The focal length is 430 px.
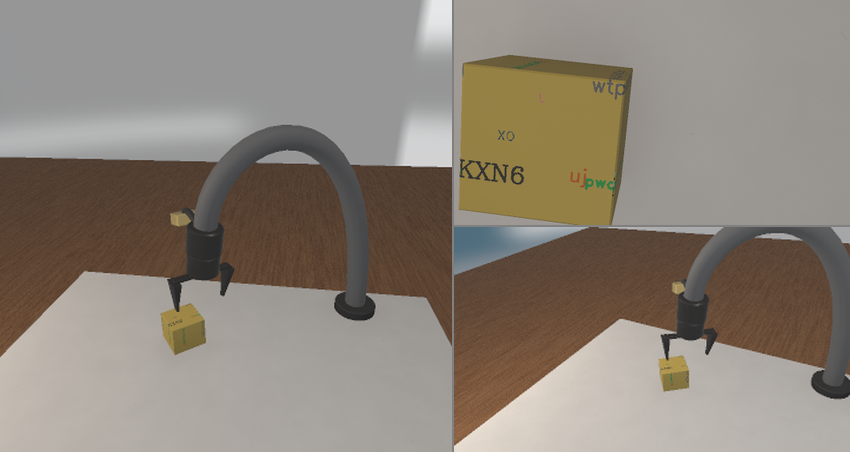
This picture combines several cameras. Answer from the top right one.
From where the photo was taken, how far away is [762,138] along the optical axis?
0.795 feet

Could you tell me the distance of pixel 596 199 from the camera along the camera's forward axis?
185 millimetres

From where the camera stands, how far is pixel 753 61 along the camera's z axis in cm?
23.4

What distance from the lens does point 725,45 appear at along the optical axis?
0.23 meters

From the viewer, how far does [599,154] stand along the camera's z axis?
0.18 metres

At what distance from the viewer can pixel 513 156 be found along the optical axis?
7.15 inches

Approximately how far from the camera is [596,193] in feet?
0.60

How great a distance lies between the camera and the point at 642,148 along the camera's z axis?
244 millimetres
